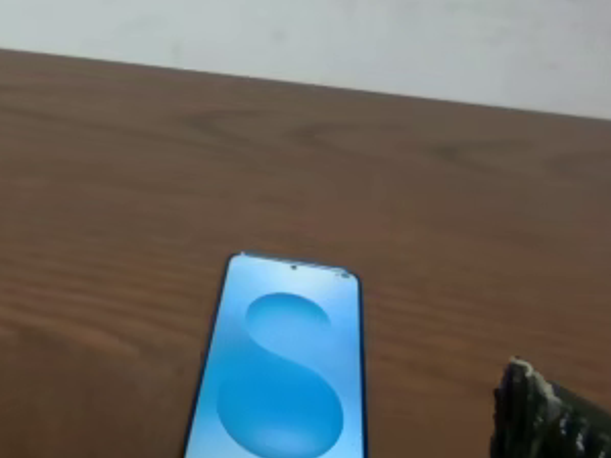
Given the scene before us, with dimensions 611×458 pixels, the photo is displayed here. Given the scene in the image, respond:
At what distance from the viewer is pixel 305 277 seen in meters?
0.368

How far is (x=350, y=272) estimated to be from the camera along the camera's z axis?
380mm

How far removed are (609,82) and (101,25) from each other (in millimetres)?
455

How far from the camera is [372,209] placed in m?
0.459

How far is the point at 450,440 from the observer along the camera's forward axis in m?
0.316

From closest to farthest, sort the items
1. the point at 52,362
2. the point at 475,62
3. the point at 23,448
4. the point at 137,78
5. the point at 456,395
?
1. the point at 23,448
2. the point at 52,362
3. the point at 456,395
4. the point at 137,78
5. the point at 475,62

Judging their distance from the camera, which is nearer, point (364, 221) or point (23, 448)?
point (23, 448)

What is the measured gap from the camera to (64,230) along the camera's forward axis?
38.0 centimetres

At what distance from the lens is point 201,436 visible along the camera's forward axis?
280 millimetres

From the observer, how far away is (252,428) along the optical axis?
28.7 cm

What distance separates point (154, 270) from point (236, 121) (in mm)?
199

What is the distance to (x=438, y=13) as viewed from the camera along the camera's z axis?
0.580 meters

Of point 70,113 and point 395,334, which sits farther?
point 70,113

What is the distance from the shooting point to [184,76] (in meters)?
0.586

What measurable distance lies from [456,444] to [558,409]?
9.19 inches

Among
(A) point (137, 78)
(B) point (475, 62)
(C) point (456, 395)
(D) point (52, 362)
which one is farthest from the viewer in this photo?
(B) point (475, 62)

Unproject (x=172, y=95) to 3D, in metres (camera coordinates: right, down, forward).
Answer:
(-0.113, -0.114, 0.551)

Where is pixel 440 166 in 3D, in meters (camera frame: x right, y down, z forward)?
(0.099, -0.048, 0.524)

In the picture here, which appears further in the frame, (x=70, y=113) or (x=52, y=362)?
(x=70, y=113)

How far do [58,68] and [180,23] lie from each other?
0.117 m

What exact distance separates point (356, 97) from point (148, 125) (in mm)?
200

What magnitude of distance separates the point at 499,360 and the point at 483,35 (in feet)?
1.096

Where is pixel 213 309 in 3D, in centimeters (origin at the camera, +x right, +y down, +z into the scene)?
(-4.9, 4.2, 35.0)
